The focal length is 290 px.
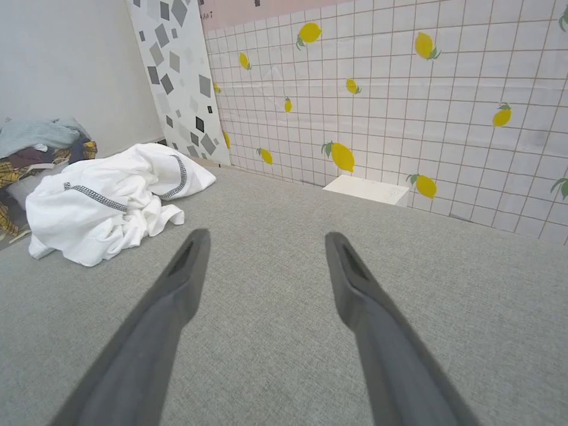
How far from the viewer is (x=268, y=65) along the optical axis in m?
0.953

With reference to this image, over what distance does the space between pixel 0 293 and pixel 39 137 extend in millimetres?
1165

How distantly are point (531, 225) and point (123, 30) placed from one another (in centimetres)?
203.1

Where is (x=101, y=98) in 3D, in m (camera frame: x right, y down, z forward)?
(-1.072, -0.677, 1.613)

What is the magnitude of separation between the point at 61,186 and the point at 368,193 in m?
0.725

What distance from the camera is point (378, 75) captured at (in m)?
0.767

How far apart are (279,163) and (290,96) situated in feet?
0.869

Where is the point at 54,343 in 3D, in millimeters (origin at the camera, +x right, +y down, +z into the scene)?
(-195, 112, 228)

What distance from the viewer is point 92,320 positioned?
9.59 inches

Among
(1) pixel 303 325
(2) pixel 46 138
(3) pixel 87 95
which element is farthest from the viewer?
(3) pixel 87 95

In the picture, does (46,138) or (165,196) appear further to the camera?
(46,138)

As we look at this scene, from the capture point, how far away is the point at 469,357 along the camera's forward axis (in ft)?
0.626

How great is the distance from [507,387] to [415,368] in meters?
0.164

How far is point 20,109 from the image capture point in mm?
1347

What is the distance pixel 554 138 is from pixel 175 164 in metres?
0.734

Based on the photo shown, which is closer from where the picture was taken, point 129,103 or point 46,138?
point 46,138

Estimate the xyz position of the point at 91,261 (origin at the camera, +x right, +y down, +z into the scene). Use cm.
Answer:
(-21.6, 5.5, 30.9)

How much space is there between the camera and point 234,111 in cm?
115.3

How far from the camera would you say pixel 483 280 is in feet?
0.817

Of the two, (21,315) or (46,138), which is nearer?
(21,315)

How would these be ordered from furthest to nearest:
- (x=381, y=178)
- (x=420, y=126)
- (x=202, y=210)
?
(x=381, y=178), (x=420, y=126), (x=202, y=210)

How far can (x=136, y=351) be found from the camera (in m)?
0.063

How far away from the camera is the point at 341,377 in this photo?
0.609 feet
